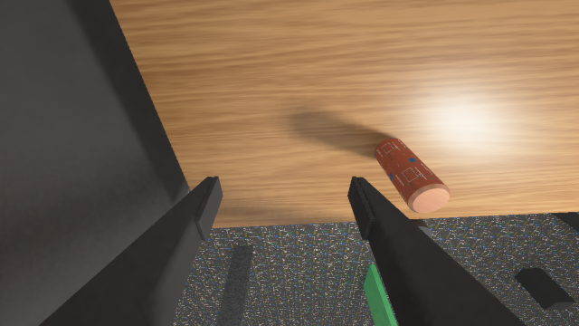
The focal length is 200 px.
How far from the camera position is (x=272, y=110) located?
333 mm

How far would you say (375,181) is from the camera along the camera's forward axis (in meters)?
0.421

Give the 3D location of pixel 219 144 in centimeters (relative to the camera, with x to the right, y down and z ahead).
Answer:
(-12.6, -3.3, 36.7)

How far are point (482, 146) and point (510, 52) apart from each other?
0.519 ft

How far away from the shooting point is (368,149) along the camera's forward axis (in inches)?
14.88

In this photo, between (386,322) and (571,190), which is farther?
(386,322)

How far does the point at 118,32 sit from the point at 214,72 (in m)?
0.281

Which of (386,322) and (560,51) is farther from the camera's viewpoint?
(386,322)

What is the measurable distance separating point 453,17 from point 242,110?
0.316 metres

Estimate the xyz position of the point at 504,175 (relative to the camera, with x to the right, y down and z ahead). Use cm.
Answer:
(43.9, 2.5, 41.7)

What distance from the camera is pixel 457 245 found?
2.097 metres

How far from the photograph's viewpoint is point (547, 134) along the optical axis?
1.200ft

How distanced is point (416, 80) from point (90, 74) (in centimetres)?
52.9

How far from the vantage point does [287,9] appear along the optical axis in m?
0.260

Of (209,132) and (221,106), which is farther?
(209,132)

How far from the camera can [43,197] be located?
10.64 inches

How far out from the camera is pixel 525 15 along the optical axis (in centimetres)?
26.7
